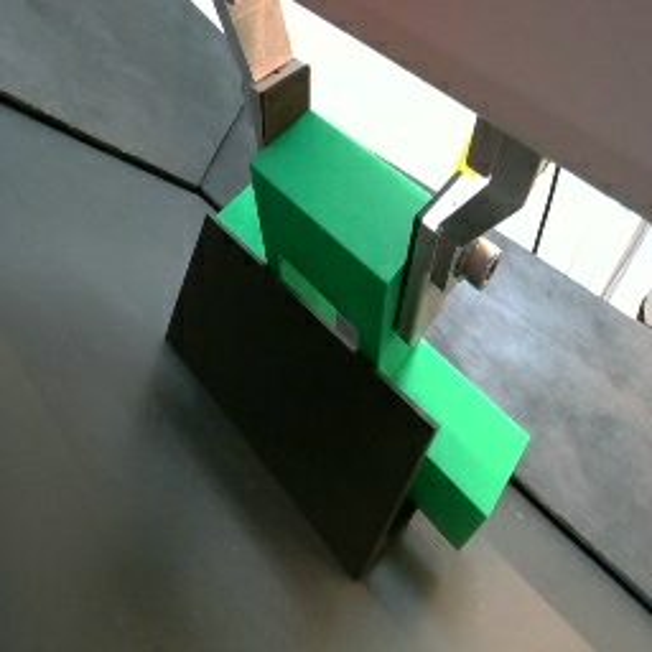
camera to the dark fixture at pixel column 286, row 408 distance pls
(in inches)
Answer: About 6.1in
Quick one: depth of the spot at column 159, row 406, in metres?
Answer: About 0.148m
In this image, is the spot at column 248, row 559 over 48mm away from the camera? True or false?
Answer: True
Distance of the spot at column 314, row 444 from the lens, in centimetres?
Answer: About 14.7cm
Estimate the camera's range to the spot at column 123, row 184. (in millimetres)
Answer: About 350mm
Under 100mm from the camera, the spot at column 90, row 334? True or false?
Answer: False
